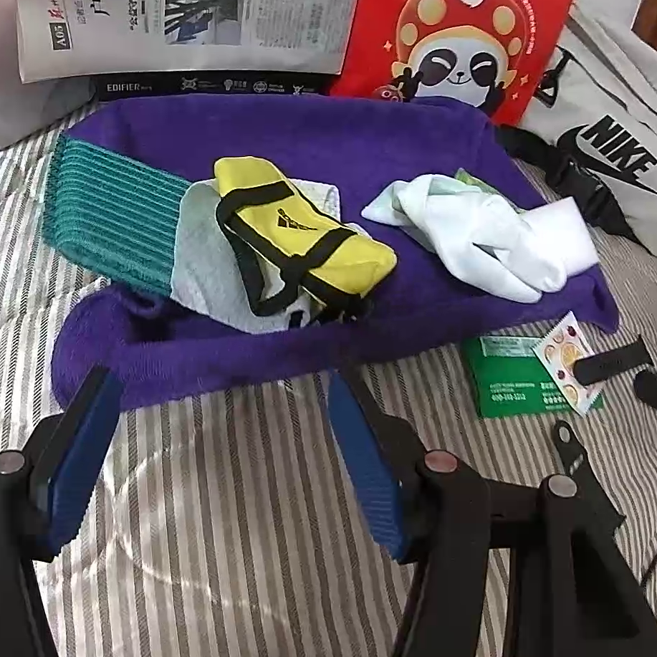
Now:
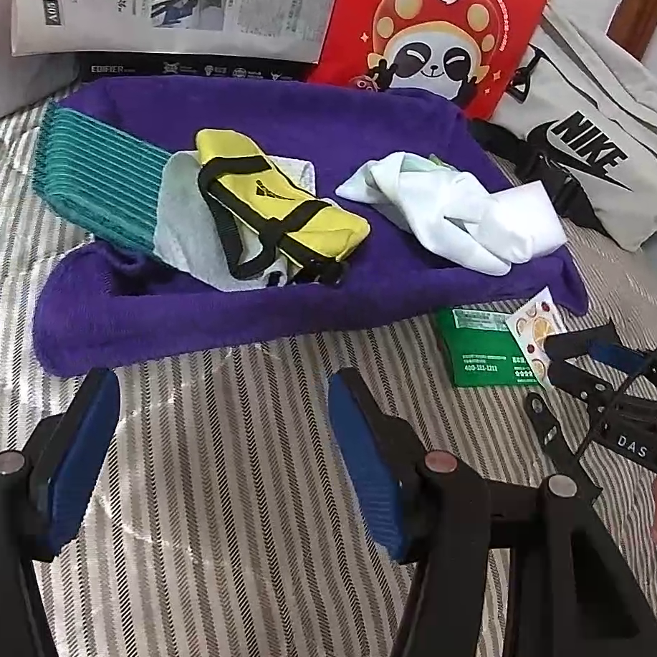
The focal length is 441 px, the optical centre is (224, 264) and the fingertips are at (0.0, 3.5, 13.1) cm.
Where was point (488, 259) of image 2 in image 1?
[519, 287]
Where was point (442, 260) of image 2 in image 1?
[471, 288]
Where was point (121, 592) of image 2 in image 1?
[141, 630]
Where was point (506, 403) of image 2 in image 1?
[533, 432]
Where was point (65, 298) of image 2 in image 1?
[82, 344]
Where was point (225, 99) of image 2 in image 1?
[245, 118]
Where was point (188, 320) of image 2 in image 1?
[207, 364]
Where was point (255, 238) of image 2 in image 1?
[276, 274]
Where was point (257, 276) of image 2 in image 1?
[279, 313]
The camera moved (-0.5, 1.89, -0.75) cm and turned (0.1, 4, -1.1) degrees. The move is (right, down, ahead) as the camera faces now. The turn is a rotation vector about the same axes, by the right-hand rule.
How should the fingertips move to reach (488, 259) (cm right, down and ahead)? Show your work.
Same point in image 1: (519, 287)
Lens distortion: too large to triangulate
Depth ~ 22.4 cm
Right of the camera ~ 15.4 cm
Down from the camera ~ -0.3 cm
Offset = (right, down, depth) - fingertips = (15.4, -0.3, 22.4) - (0.0, 3.5, 13.1) = (15.4, -3.8, 9.3) cm
Between the fingers? no
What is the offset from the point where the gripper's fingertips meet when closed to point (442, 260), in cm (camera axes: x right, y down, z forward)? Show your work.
Same point in image 1: (471, 288)
Lens distortion: too large to triangulate
Depth ~ 28.2 cm
Right of the camera ~ 15.3 cm
Down from the camera ~ -0.3 cm
Offset = (right, down, depth) - fingertips = (15.3, -0.3, 28.2) - (0.0, 3.5, 13.1) = (15.3, -3.8, 15.1) cm
Between the fingers? no
